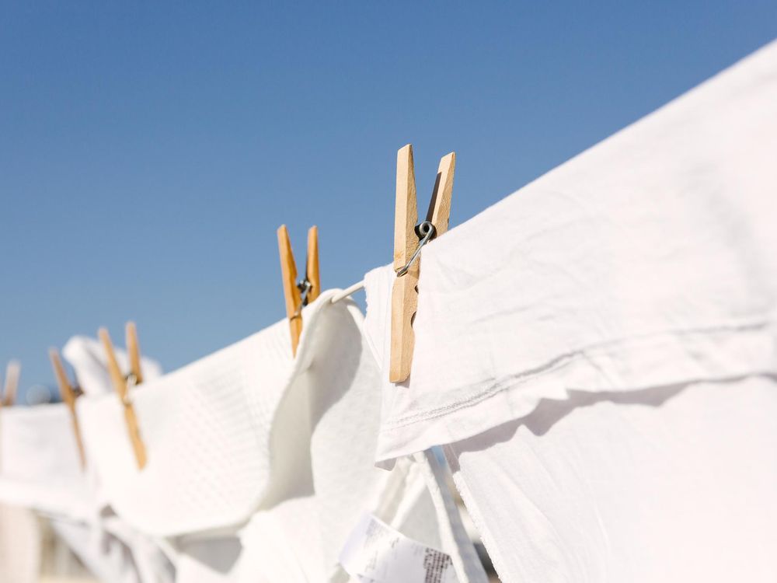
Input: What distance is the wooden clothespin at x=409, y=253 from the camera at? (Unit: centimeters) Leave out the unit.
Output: 36.2
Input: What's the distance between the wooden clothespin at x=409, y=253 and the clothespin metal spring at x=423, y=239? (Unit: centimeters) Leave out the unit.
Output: 0.6
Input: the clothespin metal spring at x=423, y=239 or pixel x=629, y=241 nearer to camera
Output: pixel x=629, y=241
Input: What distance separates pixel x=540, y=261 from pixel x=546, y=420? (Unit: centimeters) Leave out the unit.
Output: 4.3
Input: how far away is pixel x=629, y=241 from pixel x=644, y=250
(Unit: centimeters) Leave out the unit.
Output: 0.5
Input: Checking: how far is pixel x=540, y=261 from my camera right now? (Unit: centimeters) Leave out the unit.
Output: 30.9
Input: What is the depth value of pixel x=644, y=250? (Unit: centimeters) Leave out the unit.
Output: 28.3
